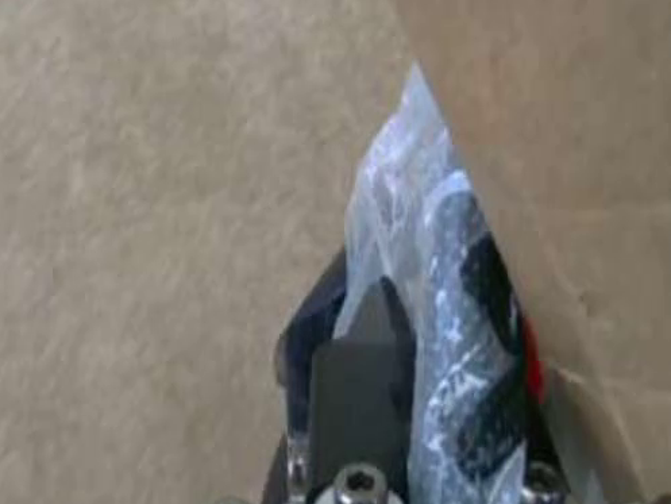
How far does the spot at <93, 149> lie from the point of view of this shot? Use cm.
The spot at <93, 149> is at a depth of 49.0 cm.
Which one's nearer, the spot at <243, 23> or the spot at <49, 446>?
Of the spot at <243, 23> and the spot at <49, 446>, the one in front from the camera's view is the spot at <49, 446>.
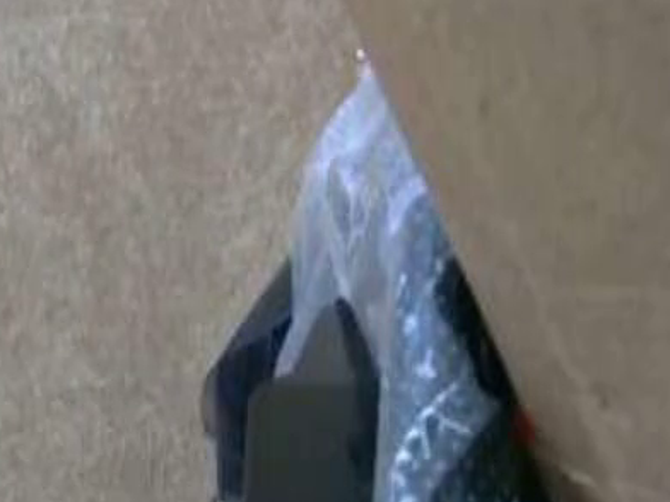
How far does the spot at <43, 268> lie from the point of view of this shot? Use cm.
The spot at <43, 268> is at a depth of 47.2 cm.
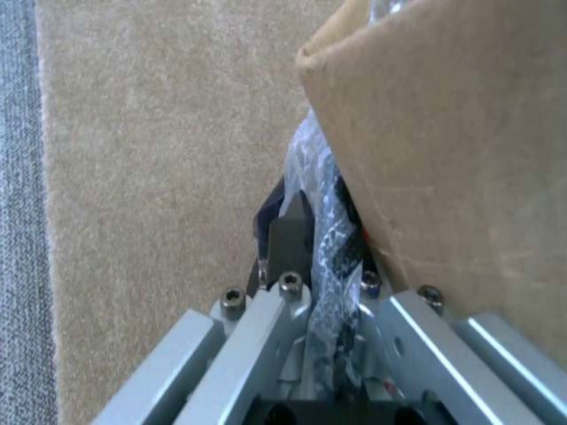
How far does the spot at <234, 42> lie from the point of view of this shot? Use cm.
The spot at <234, 42> is at a depth of 48.1 cm.
